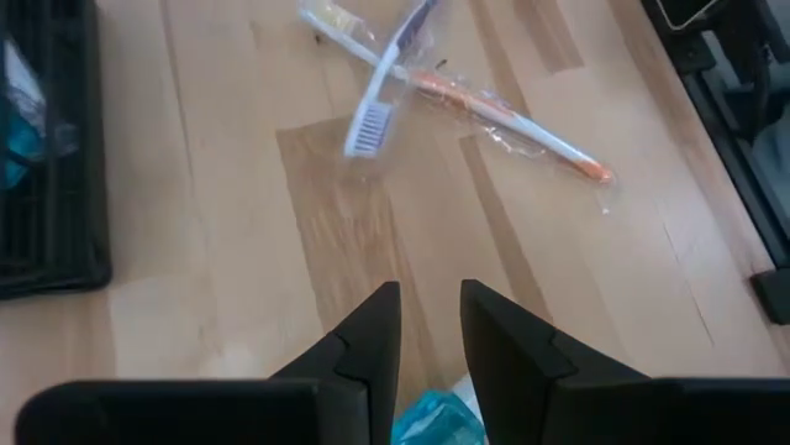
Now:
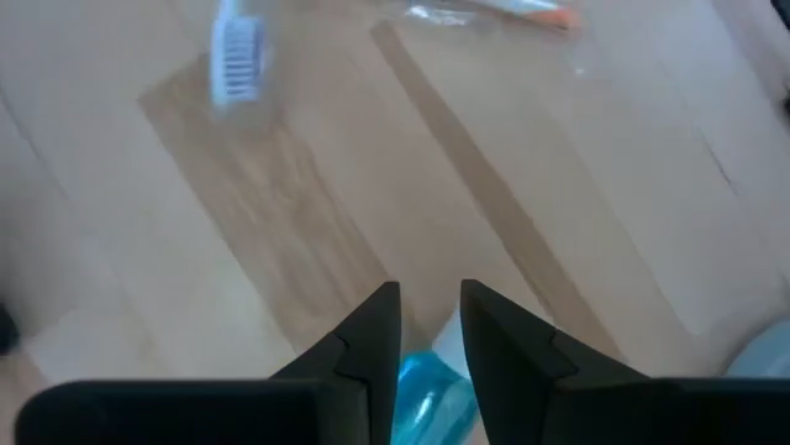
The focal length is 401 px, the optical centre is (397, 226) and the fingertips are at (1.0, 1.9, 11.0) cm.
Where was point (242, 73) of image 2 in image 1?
[372, 138]
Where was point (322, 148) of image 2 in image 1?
[403, 208]
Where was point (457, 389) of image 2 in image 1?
[467, 431]
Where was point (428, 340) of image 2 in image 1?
[444, 388]
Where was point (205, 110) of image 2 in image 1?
[331, 155]
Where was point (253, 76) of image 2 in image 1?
[378, 142]
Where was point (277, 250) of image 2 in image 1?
[343, 275]
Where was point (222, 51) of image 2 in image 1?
[362, 119]
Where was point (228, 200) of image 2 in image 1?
[319, 224]
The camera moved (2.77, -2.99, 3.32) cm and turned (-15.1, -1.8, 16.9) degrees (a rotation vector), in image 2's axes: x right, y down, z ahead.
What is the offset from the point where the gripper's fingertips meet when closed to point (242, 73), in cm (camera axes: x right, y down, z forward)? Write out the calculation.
Same point in image 1: (372, 138)
Lens distortion: small
With the camera's turn undone = (372, 138) rotated by (15.1, 1.8, -16.9) degrees = (339, 30)
Disparity in x = 339 - 242 = 97 px
Pixels from centre = 339 - 397 = -58 px
Depth = (focal length * move right - pixels from centre * move ahead) / disparity = (401 * 2.77 - (-58) * 3.32) / 97 = (1110.77 - (-192.56)) / 97 = 1303.33 / 97 = 13.4 cm
Right of the camera = (x - centre x) * depth / focal length = (242 - 397) * 13.4 / 401 = -5.2 cm
Down from the camera = (y - centre y) * depth / focal length = (73 - 226) * 13.4 / 401 = -5.1 cm
From the fingertips = (right, down, depth) - fingertips = (-5.2, -5.1, 13.4) - (1.0, 1.9, 11.0) = (-6.2, -7.0, 2.4) cm
Is that point where the fingertips would close? no
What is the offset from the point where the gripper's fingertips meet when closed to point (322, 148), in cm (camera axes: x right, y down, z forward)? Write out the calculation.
Same point in image 1: (403, 208)
Lens distortion: small
With the camera's turn undone = (403, 208) rotated by (15.1, 1.8, -16.9) degrees = (394, 97)
Disparity in x = 394 - 322 = 72 px
Pixels from centre = 394 - 397 = -3 px
Depth = (focal length * move right - pixels from centre * move ahead) / disparity = (401 * 2.77 - (-3) * 3.32) / 72 = (1110.77 - (-9.96)) / 72 = 1120.73 / 72 = 15.6 cm
Right of the camera = (x - centre x) * depth / focal length = (322 - 397) * 15.6 / 401 = -2.9 cm
Down from the camera = (y - centre y) * depth / focal length = (148 - 226) * 15.6 / 401 = -3.0 cm
From the fingertips = (right, down, depth) - fingertips = (-2.9, -3.0, 15.6) - (1.0, 1.9, 11.0) = (-3.9, -4.9, 4.6) cm
Is that point where the fingertips would close? no
